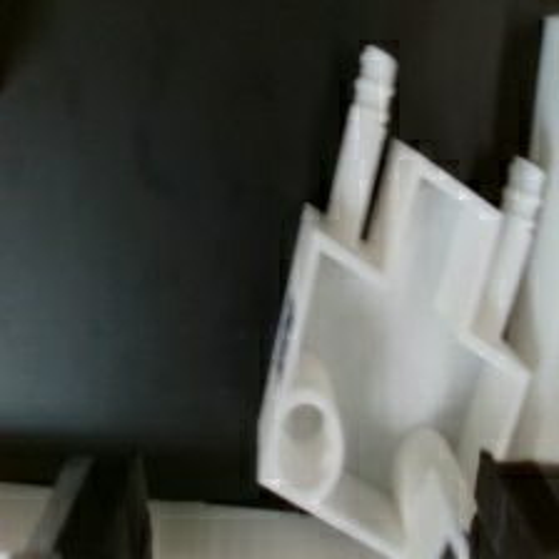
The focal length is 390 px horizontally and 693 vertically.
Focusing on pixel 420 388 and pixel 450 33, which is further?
pixel 420 388

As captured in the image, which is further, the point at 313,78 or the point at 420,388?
the point at 420,388

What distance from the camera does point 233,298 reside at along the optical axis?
193 millimetres

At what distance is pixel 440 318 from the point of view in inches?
7.60

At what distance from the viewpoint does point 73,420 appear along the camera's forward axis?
20.0 cm

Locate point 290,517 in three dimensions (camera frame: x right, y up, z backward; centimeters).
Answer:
(0.4, -7.3, -21.0)

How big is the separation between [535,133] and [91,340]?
8.55 inches

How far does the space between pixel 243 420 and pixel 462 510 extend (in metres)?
0.104

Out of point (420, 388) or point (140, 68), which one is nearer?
point (140, 68)

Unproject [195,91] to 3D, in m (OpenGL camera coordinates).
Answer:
(-0.039, 0.046, -0.177)

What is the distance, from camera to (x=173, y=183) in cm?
18.3

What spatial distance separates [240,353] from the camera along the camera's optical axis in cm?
19.8

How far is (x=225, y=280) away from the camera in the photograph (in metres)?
0.191

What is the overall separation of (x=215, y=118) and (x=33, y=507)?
141 mm

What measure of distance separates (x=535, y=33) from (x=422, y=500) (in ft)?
0.421

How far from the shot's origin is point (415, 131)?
18.2cm

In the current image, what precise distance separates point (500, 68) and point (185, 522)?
0.635 feet

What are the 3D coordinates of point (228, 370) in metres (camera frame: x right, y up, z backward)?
(-0.028, -0.027, -0.199)

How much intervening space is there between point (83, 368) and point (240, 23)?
0.121 m

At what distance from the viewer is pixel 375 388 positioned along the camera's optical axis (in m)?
0.199

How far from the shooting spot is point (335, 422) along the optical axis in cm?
17.5
